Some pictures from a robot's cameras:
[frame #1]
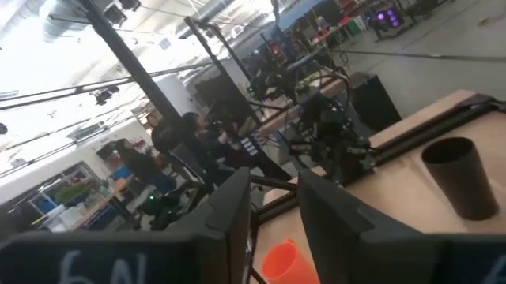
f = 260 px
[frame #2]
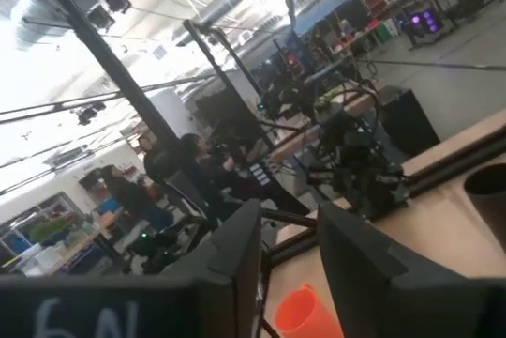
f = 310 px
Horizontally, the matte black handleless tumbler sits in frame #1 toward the right.
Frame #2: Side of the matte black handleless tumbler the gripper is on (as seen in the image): left
